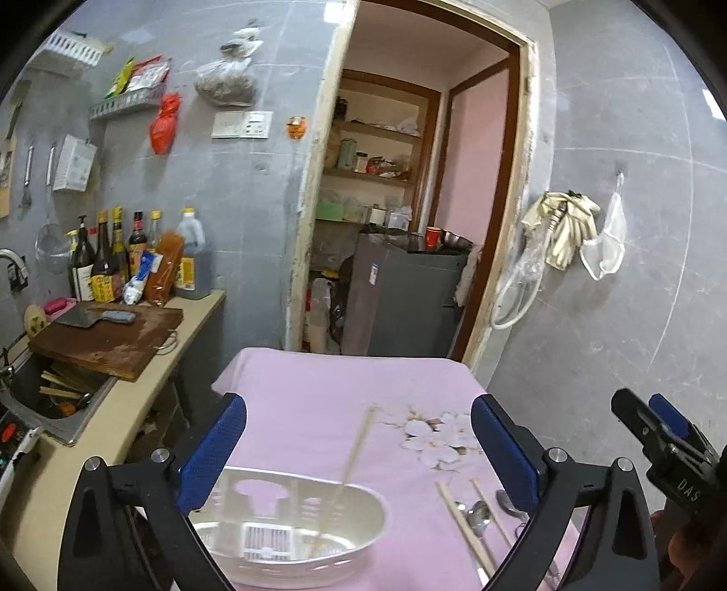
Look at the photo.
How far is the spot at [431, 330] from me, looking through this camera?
Roughly 141.9 cm.
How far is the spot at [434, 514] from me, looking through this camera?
Roughly 27.0 cm.
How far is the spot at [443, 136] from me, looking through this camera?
Roughly 163.4 cm.
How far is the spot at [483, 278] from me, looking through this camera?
Roughly 101.1 cm.
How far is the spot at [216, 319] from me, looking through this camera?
Roughly 81.3 cm.
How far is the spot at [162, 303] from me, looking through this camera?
Roughly 61.0 cm.
